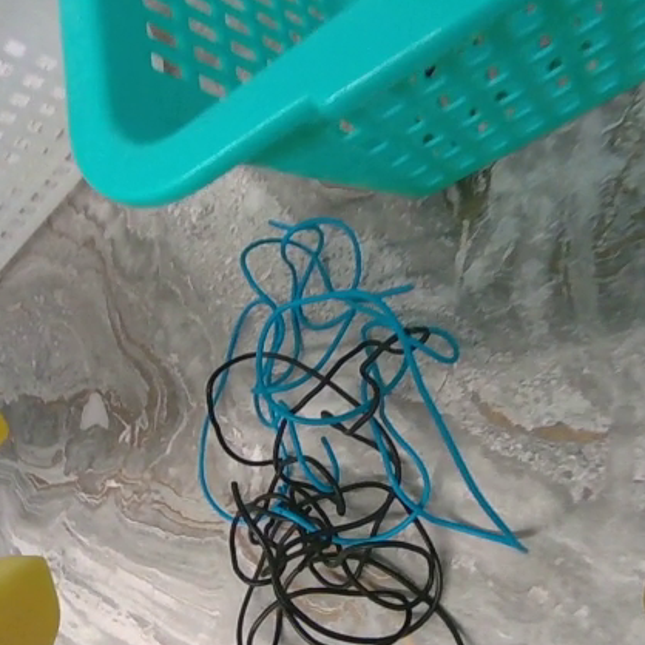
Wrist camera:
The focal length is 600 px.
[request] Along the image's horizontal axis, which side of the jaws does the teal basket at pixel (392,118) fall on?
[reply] right
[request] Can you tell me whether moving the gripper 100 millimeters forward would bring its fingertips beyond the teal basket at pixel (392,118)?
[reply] yep
